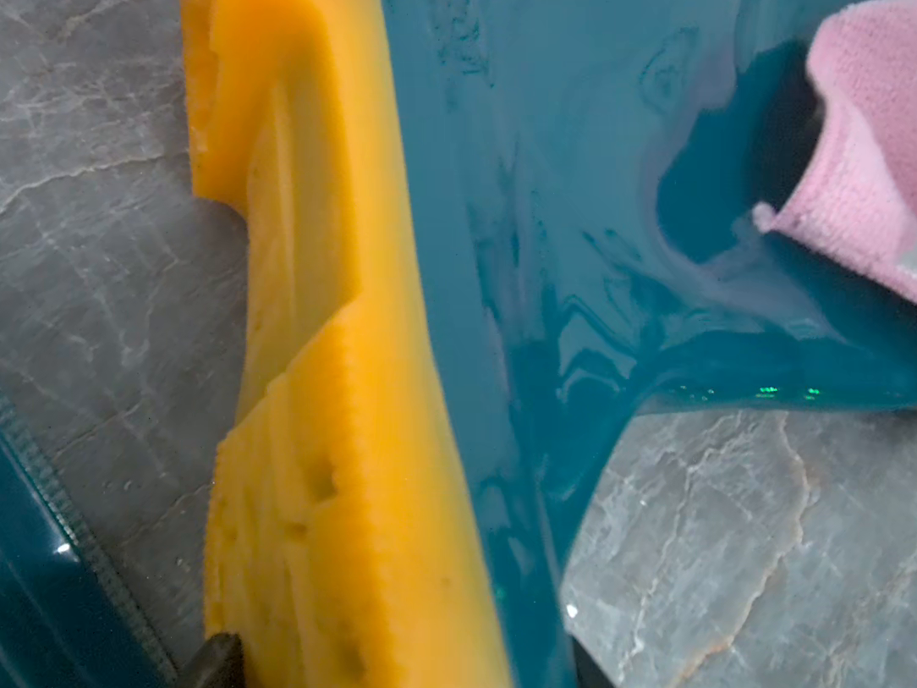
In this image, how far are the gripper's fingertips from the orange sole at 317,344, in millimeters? 55 millimeters
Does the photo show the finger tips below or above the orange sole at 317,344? below
